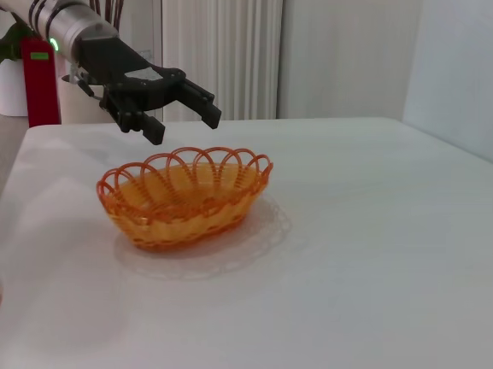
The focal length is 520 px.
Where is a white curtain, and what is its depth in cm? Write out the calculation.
Pixel: (222, 36)
Edge pixels: (163, 39), (279, 39)
Span in the image = 279 - 163 = 116 px
Actual span ≈ 39.0 cm
Distance from the camera = focal length · actual span / span in the image = 520 · 39.0 / 116 = 174.8 cm
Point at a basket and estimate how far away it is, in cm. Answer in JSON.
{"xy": [184, 194], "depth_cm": 50.7}
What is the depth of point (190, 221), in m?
0.397
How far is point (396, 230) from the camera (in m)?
0.479
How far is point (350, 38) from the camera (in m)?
1.308
